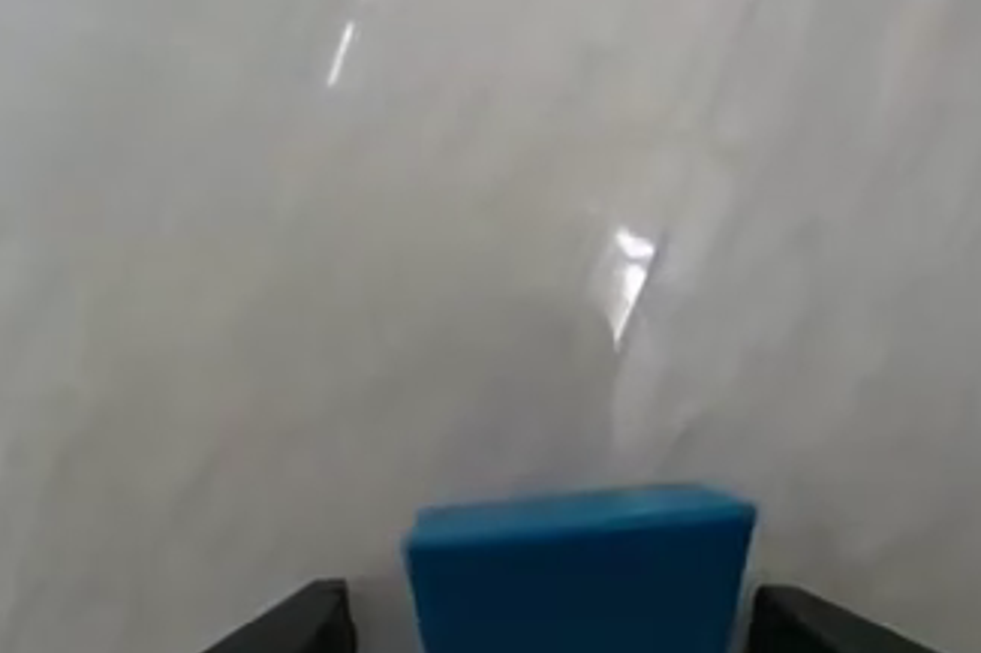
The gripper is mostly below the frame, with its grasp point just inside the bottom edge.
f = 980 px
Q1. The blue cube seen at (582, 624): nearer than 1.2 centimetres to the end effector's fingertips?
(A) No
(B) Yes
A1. (A)

